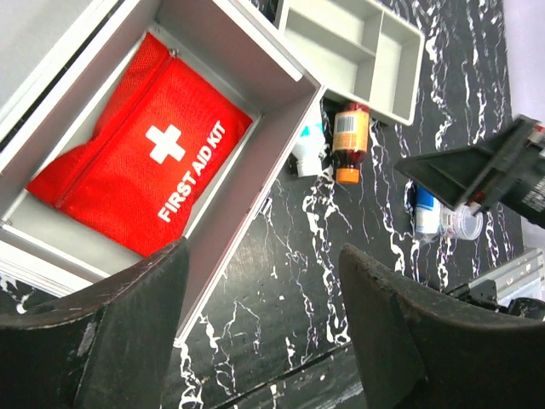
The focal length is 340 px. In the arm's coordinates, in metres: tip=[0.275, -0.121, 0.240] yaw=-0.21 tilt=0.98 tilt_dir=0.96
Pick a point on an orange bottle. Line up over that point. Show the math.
Orange bottle: at (351, 129)
Where the gripper would land: (165, 227)
Gap right in the image ≈ 0.226 m
Gap up in the image ≈ 0.117 m
Image right, in the arm's axes = (cos(yaw), sin(yaw)) = (cos(-0.21), sin(-0.21)) = (0.978, -0.208)
Image up, in the arm's axes = (-sin(yaw), cos(yaw)) = (0.208, 0.978)
Move = gap right · image right + gap up · image up = 0.226 · (0.978, -0.208) + 0.117 · (0.208, 0.978) = (0.245, 0.067) m
Target = tip + move = (0.275, -0.121) + (0.245, 0.067) = (0.520, -0.054) m
Distance to move = √(0.245² + 0.067²) = 0.254 m
Already lined up (within 0.02 m)? 0.254 ≥ 0.02, so no
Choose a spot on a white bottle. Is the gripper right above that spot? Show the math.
White bottle: at (307, 149)
Where the gripper would land: (165, 227)
Gap right in the image ≈ 0.162 m
Gap up in the image ≈ 0.087 m
Image right, in the arm's axes = (cos(yaw), sin(yaw)) = (cos(-0.21), sin(-0.21)) = (0.978, -0.208)
Image up, in the arm's axes = (-sin(yaw), cos(yaw)) = (0.208, 0.978)
Move = gap right · image right + gap up · image up = 0.162 · (0.978, -0.208) + 0.087 · (0.208, 0.978) = (0.177, 0.051) m
Target = tip + move = (0.275, -0.121) + (0.177, 0.051) = (0.452, -0.070) m
Distance to move = √(0.177² + 0.051²) = 0.184 m
Lined up (within 0.02 m)? 0.184 ≥ 0.02, so no
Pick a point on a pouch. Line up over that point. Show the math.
Pouch: at (167, 131)
Where the gripper would land: (165, 227)
Gap right in the image ≈ -0.001 m
Gap up in the image ≈ 0.089 m
Image right, in the arm's axes = (cos(yaw), sin(yaw)) = (cos(-0.21), sin(-0.21)) = (0.978, -0.208)
Image up, in the arm's axes = (-sin(yaw), cos(yaw)) = (0.208, 0.978)
Move = gap right · image right + gap up · image up = -0.001 · (0.978, -0.208) + 0.089 · (0.208, 0.978) = (0.018, 0.087) m
Target = tip + move = (0.275, -0.121) + (0.018, 0.087) = (0.293, -0.034) m
Distance to move = √(0.018² + 0.087²) = 0.089 m
Already lined up (within 0.02 m)? 0.089 ≥ 0.02, so no
